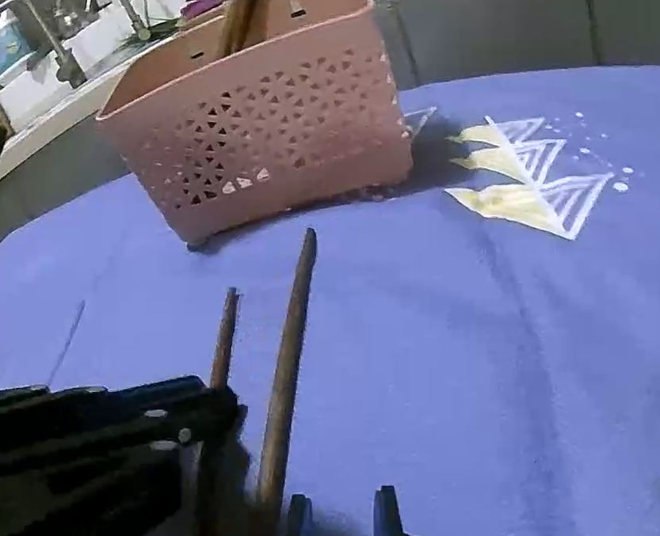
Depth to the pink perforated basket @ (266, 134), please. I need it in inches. It's roughly 10.1 inches from the lens.
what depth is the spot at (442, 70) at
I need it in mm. 788 millimeters.
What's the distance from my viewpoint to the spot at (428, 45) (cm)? Roughly 76.3 centimeters from the viewpoint.
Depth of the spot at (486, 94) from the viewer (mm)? 351 millimeters from the camera.
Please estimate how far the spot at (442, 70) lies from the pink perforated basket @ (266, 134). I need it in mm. It comes to 640 millimeters.
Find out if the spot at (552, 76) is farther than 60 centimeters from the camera no
